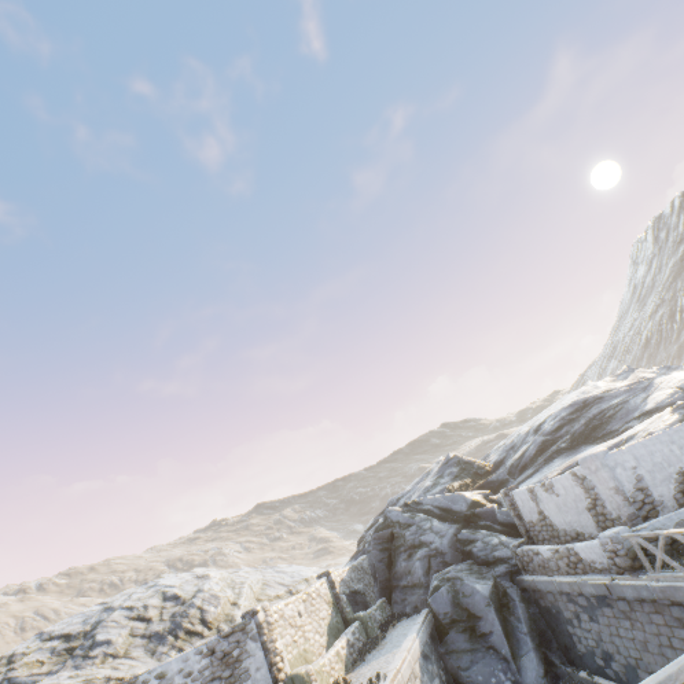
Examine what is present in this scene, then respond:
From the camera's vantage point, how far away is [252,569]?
2921cm

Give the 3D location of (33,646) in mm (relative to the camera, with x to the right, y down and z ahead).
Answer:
(-13948, 13928, 19533)

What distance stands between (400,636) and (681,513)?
420 inches

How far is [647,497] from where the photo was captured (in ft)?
39.4

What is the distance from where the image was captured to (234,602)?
2105 centimetres

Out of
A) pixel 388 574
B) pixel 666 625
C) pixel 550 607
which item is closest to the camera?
pixel 666 625

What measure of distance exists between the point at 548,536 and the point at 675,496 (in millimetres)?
5201

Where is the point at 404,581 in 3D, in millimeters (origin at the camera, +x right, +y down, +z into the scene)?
(2995, 11491, 19845)

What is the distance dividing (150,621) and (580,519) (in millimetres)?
18792

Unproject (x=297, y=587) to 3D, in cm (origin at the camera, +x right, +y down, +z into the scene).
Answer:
(-252, 1420, 2424)

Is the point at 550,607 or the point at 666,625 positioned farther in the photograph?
the point at 550,607

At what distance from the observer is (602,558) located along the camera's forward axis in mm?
11830

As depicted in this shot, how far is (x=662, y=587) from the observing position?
9537 millimetres

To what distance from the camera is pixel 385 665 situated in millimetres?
13083

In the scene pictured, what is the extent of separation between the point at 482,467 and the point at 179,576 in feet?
68.1

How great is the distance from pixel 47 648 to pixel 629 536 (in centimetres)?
2351

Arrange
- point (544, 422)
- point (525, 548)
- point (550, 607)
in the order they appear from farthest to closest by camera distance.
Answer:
point (544, 422) > point (525, 548) > point (550, 607)

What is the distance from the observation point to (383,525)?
2291 centimetres

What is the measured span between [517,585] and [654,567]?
721 centimetres

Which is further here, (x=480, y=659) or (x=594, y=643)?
(x=480, y=659)

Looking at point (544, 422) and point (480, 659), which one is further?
point (544, 422)

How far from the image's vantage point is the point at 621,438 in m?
20.6

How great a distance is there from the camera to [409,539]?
2006 cm
